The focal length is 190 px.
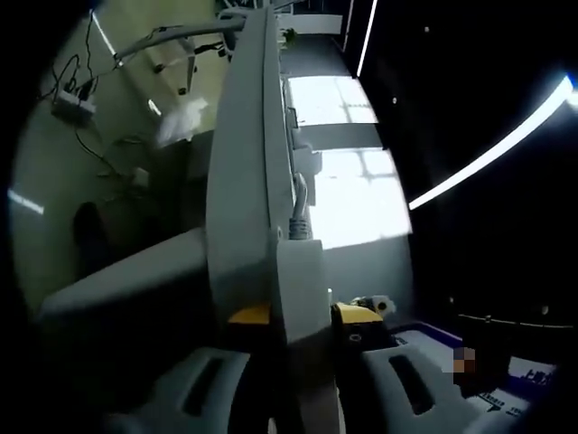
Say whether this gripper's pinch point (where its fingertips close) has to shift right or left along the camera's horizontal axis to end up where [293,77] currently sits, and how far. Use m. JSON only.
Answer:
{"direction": "left", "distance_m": 0.202}

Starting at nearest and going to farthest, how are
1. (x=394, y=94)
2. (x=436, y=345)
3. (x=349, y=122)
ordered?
(x=436, y=345) < (x=394, y=94) < (x=349, y=122)

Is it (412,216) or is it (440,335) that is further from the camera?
(412,216)

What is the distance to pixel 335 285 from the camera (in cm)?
252.2

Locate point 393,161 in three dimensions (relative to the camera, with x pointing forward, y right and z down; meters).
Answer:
(2.944, 1.597, -0.970)

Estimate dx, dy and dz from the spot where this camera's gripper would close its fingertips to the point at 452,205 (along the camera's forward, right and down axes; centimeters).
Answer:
(179.8, 197.9, -19.9)

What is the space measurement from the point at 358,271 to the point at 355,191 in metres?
1.200

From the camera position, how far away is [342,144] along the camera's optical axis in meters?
2.978

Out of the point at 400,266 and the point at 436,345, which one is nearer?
the point at 436,345

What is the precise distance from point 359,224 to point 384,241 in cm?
46.5

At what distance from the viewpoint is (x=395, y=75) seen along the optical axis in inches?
90.95

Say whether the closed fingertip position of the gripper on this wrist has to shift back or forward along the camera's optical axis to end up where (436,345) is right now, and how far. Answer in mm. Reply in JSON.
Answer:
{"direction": "forward", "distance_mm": 1368}

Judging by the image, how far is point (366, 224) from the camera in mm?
2691

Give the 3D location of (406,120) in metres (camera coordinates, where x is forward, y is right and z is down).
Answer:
(2.444, 1.699, -1.557)

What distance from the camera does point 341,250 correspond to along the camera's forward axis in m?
2.618

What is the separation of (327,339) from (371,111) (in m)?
4.162

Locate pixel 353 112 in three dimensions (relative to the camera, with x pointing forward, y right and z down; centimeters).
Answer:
(327.5, 102.9, -207.8)

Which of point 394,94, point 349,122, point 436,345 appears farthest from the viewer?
point 349,122

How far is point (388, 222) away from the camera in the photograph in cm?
269.6

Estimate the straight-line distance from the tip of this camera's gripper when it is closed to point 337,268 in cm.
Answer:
258.8

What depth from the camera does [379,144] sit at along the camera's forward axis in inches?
118.57

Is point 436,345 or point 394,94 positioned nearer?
point 436,345

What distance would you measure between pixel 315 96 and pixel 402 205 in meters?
2.746

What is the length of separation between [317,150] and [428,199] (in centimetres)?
184.7

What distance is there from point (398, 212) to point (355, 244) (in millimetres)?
905

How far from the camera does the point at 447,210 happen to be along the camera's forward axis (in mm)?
2019

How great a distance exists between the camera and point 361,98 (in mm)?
3398
